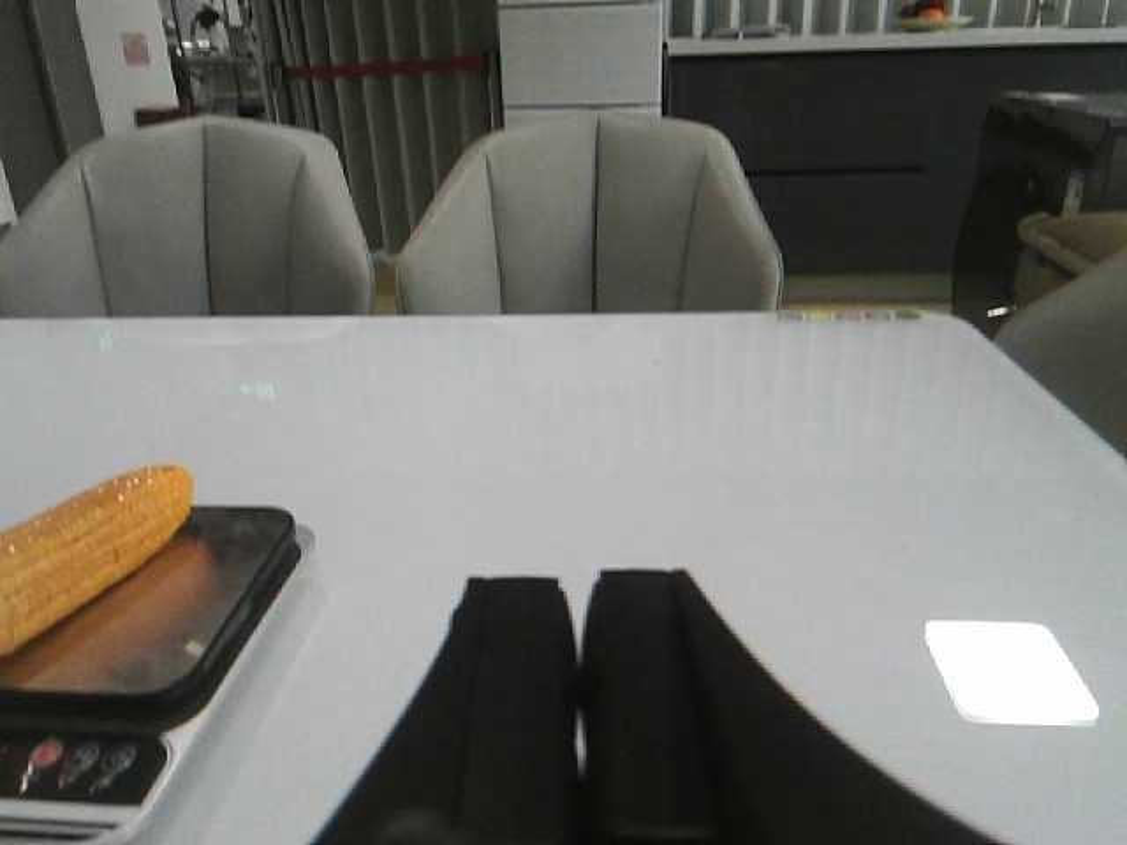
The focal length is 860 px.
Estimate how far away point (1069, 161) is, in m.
1.872
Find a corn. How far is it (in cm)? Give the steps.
Pixel: (64, 555)
Endpoints: (56, 505), (108, 585)
Apparent size = sqrt((108 - 56)^2 + (585 - 505)^2) = 95 px
Actual size ≈ 4.3 cm
Distance from the camera = focal length * actual size / apparent size = 860 * 4.3 / 95 = 38.9 cm
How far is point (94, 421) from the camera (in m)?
0.687
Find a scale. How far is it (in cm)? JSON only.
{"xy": [108, 696], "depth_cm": 34.3}
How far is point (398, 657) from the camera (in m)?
0.418
